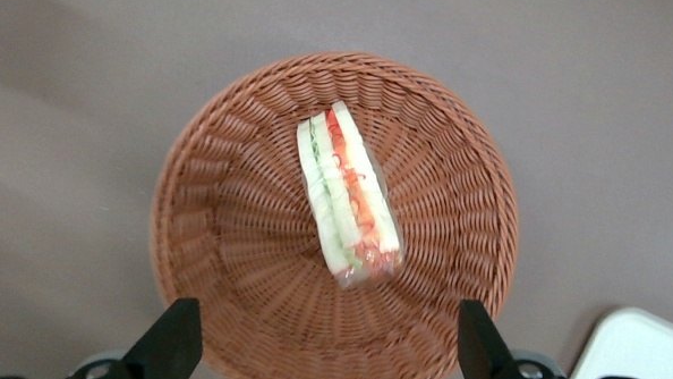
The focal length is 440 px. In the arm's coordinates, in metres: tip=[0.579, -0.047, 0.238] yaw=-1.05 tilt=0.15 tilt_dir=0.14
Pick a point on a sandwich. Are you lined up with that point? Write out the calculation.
Sandwich: pixel (346, 196)
Where the gripper would land: (335, 244)
Error right in the picture: about 0.007 m
Error up in the picture: about 0.028 m
Picture right, in the arm's axes = (cos(yaw), sin(yaw)) = (cos(-1.05), sin(-1.05)) = (0.498, -0.867)
Picture up, in the arm's axes = (-sin(yaw), cos(yaw)) = (0.867, 0.498)
Move = error right * picture right + error up * picture up = 0.007 * (0.498, -0.867) + 0.028 * (0.867, 0.498) = (0.028, 0.008) m
Goal = tip + move = (0.579, -0.047) + (0.028, 0.008) = (0.607, -0.039) m
Distance to move = sqrt(0.028^2 + 0.008^2) = 0.029 m
Lined up (within 0.02 m)? 0.029 >= 0.02, so no
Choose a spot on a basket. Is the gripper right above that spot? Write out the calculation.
Basket: pixel (192, 183)
Where the gripper would land: (335, 244)
Error right in the picture: about -0.118 m
Error up in the picture: about 0.034 m
Picture right, in the arm's axes = (cos(yaw), sin(yaw)) = (cos(-1.05), sin(-1.05)) = (0.498, -0.867)
Picture up, in the arm's axes = (-sin(yaw), cos(yaw)) = (0.867, 0.498)
Move = error right * picture right + error up * picture up = -0.118 * (0.498, -0.867) + 0.034 * (0.867, 0.498) = (-0.029, 0.119) m
Goal = tip + move = (0.579, -0.047) + (-0.029, 0.119) = (0.550, 0.072) m
Distance to move = sqrt((-0.029)^2 + 0.119^2) = 0.122 m
Lined up (within 0.02 m)? 0.122 >= 0.02, so no
